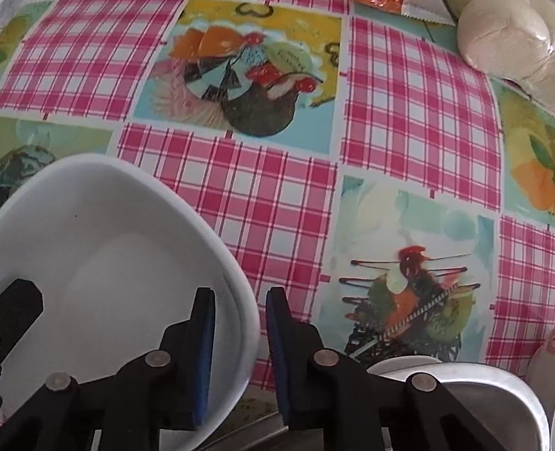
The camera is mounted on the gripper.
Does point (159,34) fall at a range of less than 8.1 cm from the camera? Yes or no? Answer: no
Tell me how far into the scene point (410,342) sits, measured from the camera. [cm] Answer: 16.2
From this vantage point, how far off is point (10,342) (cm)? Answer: 9.0
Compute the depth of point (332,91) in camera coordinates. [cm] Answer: 18.5
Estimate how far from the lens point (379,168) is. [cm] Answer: 17.7
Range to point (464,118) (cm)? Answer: 19.3
